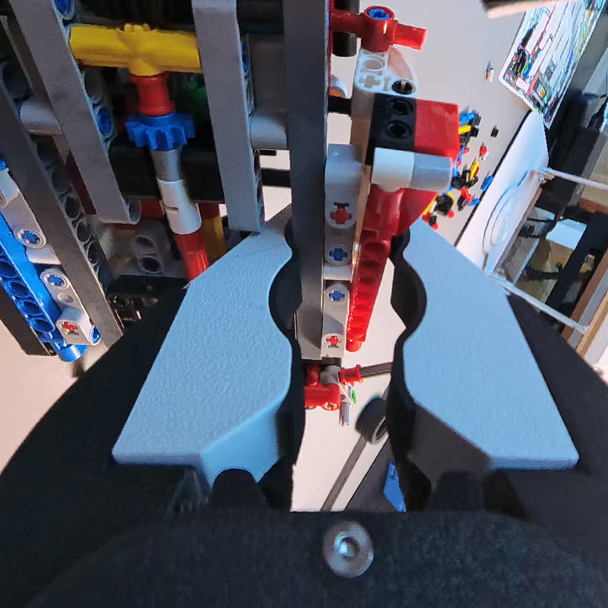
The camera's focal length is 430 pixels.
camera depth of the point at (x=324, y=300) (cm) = 12.7
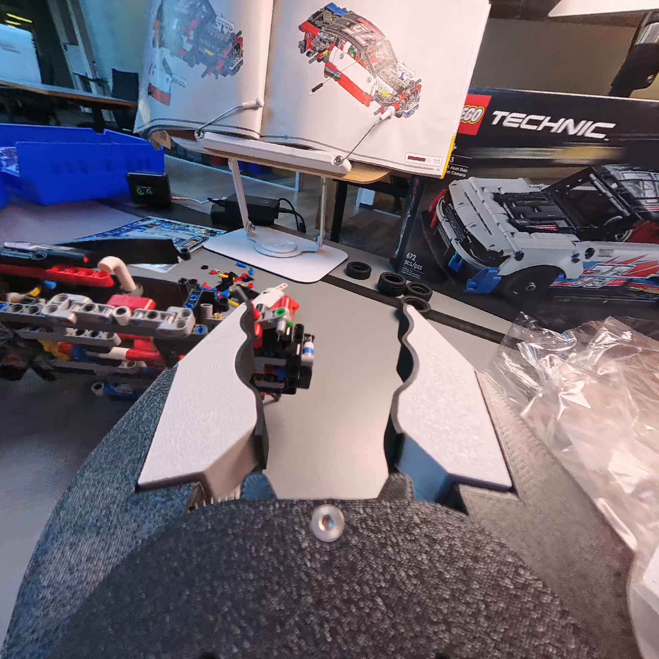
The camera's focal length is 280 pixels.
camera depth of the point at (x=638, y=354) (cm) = 25.4
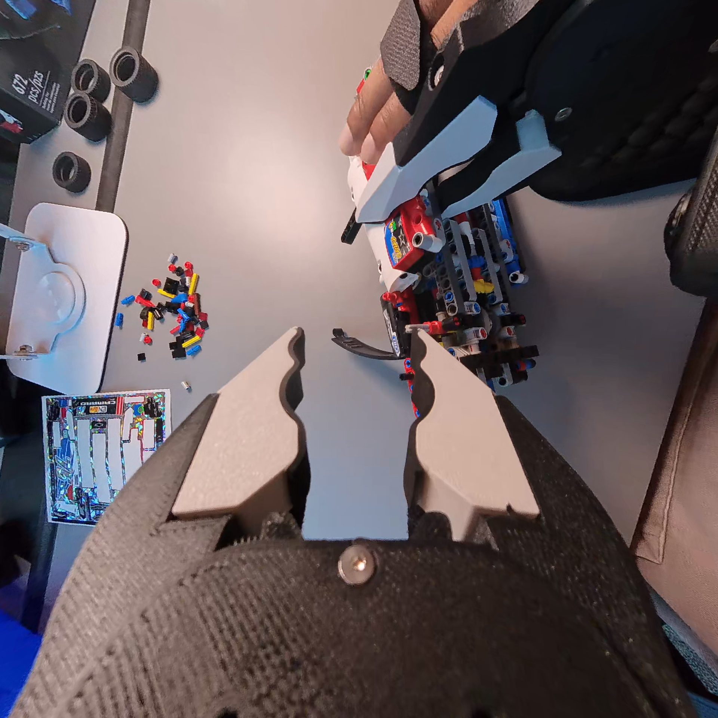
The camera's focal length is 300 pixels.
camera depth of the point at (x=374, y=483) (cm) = 28.5
